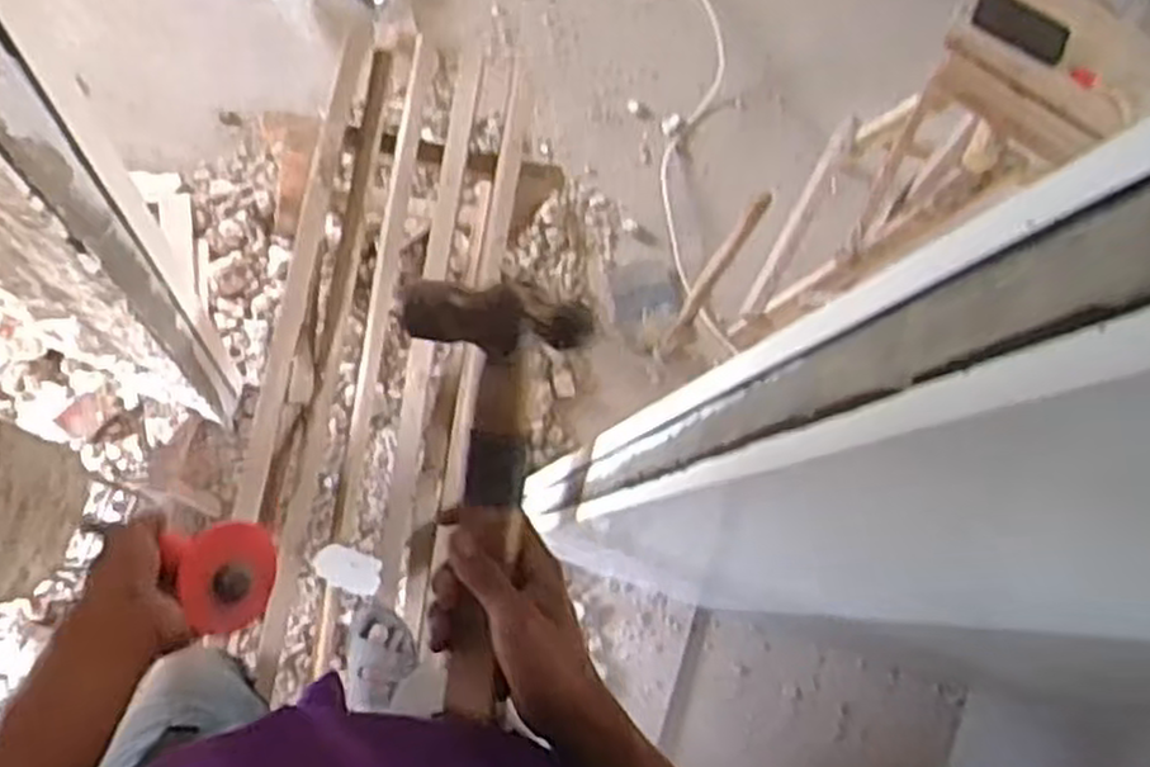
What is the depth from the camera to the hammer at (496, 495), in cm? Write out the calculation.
Edges: (549, 297), (446, 711)
Real size across the view ≈ 24.3 cm
Size in the image = √((549 - 446)² + (711 - 297)²) = 427 px
Focal length ≈ 960 px
Depth = focal length · real size / size in the image = 960 · 24.3 / 427 = 54.6 cm
